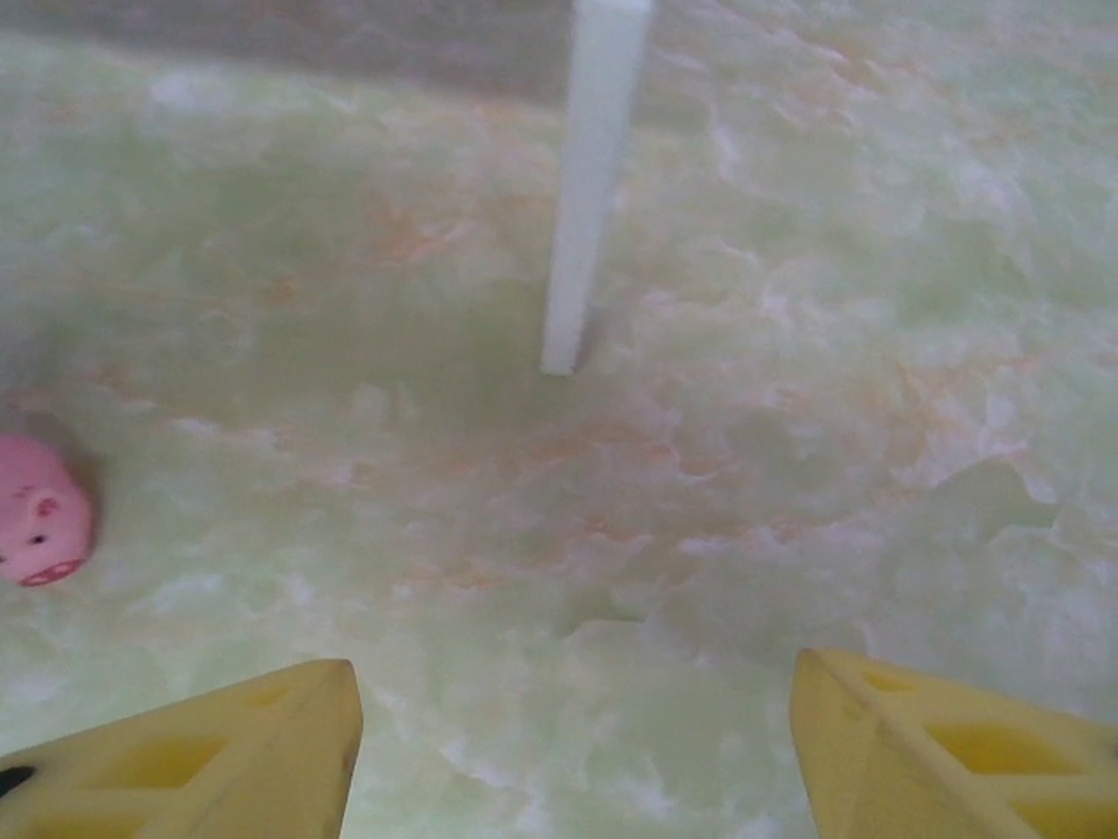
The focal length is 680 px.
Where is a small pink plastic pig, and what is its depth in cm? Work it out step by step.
Pixel: (44, 507)
Edge pixels: (46, 446), (46, 582)
Apparent size = 582 − 446 = 136 px
Actual size ≈ 4.1 cm
Depth = focal length × actual size / apparent size = 680 × 4.1 / 136 = 20.5 cm
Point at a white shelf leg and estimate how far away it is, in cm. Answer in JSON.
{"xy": [612, 27], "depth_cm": 10.8}
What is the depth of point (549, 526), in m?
0.230
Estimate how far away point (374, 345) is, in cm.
24.8
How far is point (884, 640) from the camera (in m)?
0.227
